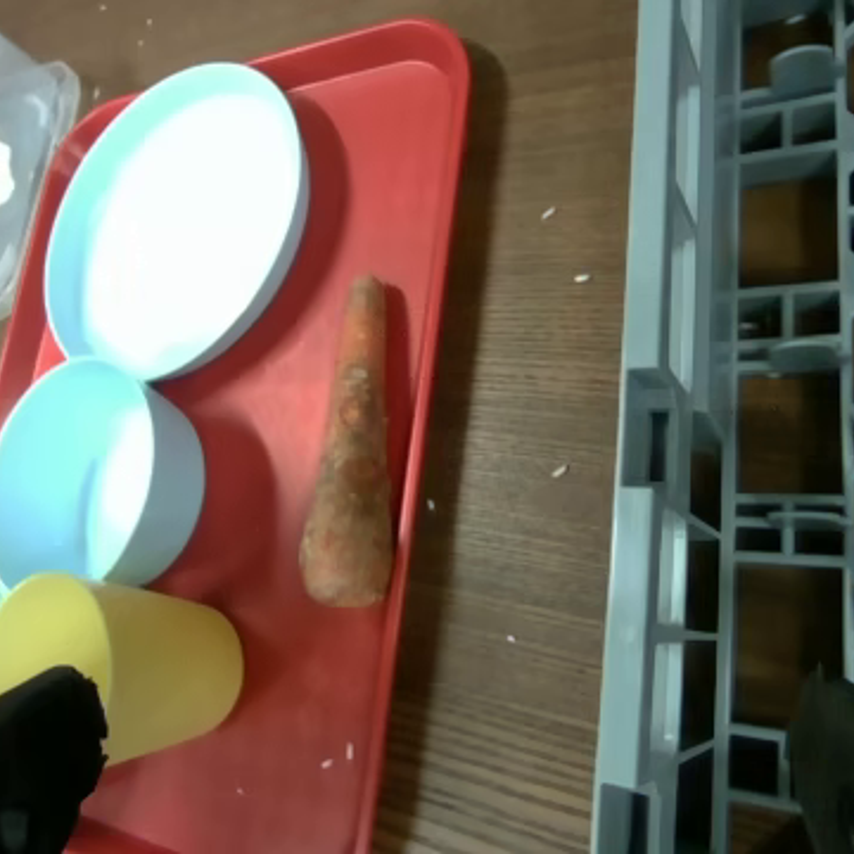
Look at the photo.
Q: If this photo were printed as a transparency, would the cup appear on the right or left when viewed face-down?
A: right
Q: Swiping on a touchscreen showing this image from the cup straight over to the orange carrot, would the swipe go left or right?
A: right
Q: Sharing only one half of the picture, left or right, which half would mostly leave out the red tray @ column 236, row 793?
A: right
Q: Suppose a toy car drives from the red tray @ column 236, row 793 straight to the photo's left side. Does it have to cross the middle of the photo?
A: no
